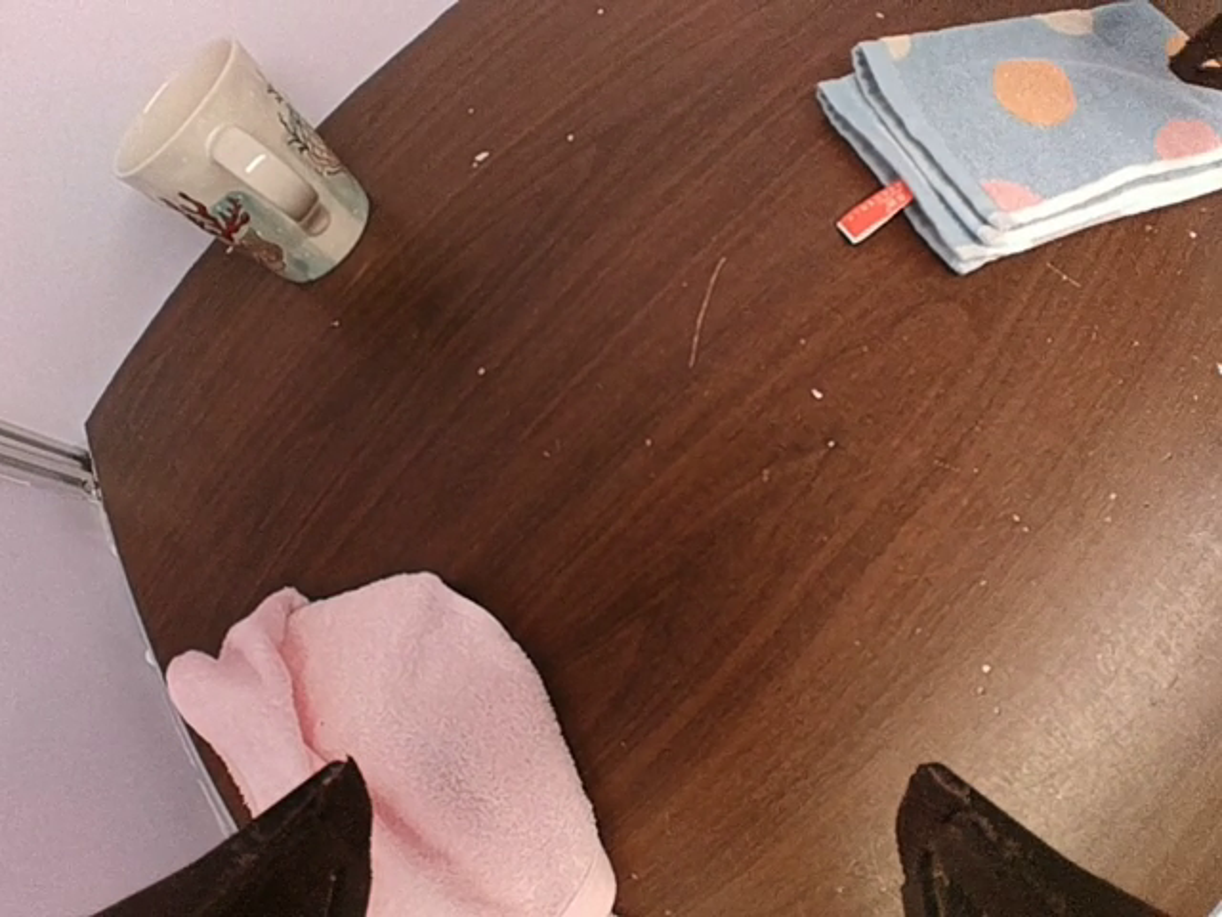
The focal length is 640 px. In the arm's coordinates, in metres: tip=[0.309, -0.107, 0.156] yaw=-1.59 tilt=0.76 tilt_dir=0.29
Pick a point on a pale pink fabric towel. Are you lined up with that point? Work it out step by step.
Pale pink fabric towel: pixel (392, 673)
Spot straight below the gripper: (742, 727)
Error right in the picture ≈ -0.145 m
Error up in the picture ≈ 0.016 m
Picture right, in the arm's axes = (cos(yaw), sin(yaw)) = (cos(-1.59), sin(-1.59)) = (-0.019, -1.000)
Picture up, in the arm's axes = (-sin(yaw), cos(yaw)) = (1.000, -0.019)
Move = error right × picture right + error up × picture up = -0.145 × (-0.019, -1.000) + 0.016 × (1.000, -0.019) = (0.019, 0.145) m
New position = tip + move = (0.309, -0.107) + (0.019, 0.145) = (0.328, 0.038) m
Length of the move = √(0.019² + 0.145²) = 0.146 m
Lined up (within 0.02 m)? 0.146 ≥ 0.02, so no
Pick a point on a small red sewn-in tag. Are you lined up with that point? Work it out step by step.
Small red sewn-in tag: pixel (871, 214)
Spot straight below the gripper: (742, 727)
Error right in the picture ≈ 0.070 m
Error up in the picture ≈ 0.208 m
Picture right, in the arm's axes = (cos(yaw), sin(yaw)) = (cos(-1.59), sin(-1.59)) = (-0.019, -1.000)
Picture up, in the arm's axes = (-sin(yaw), cos(yaw)) = (1.000, -0.019)
Move = error right × picture right + error up × picture up = 0.070 × (-0.019, -1.000) + 0.208 × (1.000, -0.019) = (0.207, -0.074) m
New position = tip + move = (0.309, -0.107) + (0.207, -0.074) = (0.516, -0.181) m
Length of the move = √(0.207² + (-0.074)²) = 0.220 m
Lined up (within 0.02 m)? 0.220 ≥ 0.02, so no
